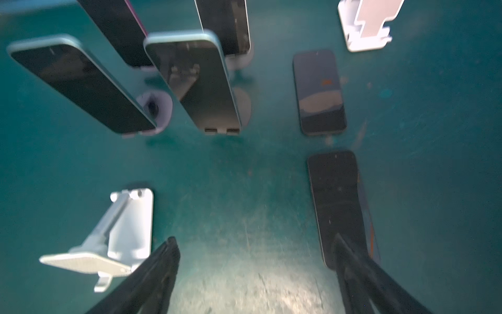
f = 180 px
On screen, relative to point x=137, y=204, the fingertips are lower.
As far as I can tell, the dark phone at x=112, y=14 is 261 millimetres from the camera.
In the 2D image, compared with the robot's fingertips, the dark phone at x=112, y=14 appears higher.
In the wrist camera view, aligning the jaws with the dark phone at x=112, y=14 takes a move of 205 millimetres to the left and 131 millimetres up.
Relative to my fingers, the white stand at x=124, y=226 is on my left.
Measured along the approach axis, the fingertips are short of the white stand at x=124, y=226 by 132 millimetres.
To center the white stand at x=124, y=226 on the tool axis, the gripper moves 198 millimetres to the left and 143 millimetres down.
